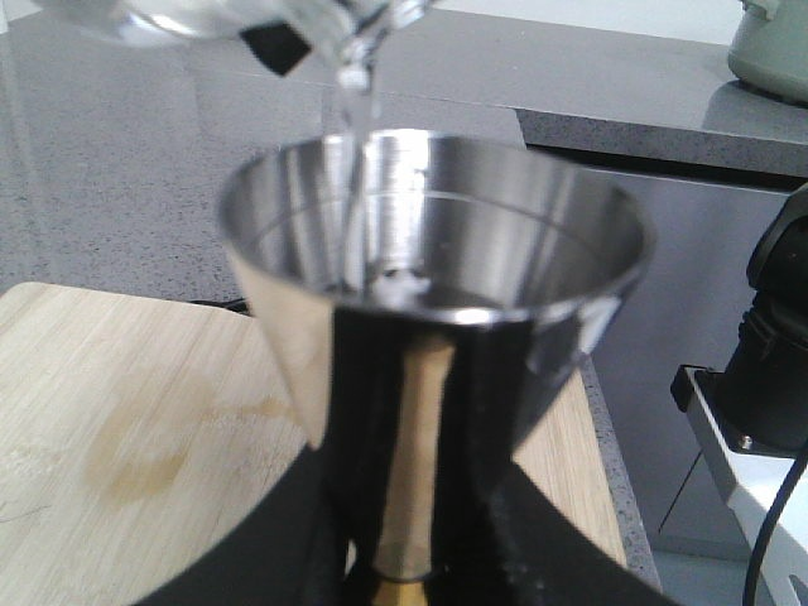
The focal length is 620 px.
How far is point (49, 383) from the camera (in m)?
0.26
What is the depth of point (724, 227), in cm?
78.3
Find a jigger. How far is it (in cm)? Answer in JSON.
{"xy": [495, 255], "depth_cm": 11.3}
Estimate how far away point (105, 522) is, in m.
0.21
